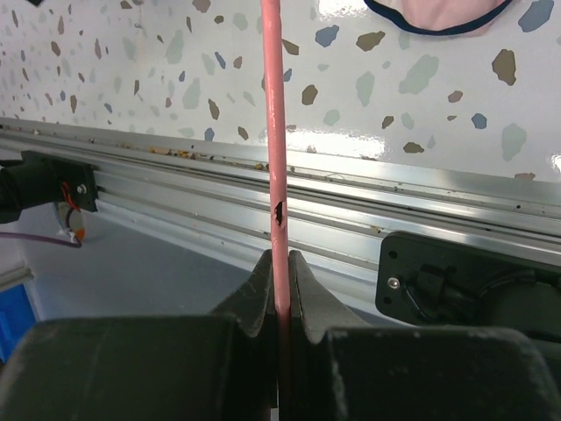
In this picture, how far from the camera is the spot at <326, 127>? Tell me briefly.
26.3 centimetres.

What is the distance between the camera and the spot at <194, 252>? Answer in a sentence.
It's roughly 39.9 centimetres from the lens.

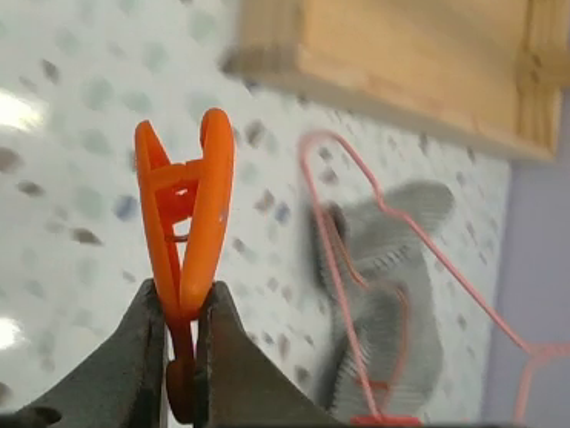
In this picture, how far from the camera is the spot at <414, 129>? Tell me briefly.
59.1 centimetres.

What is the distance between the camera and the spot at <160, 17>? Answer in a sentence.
It's roughly 33.7 centimetres from the lens.

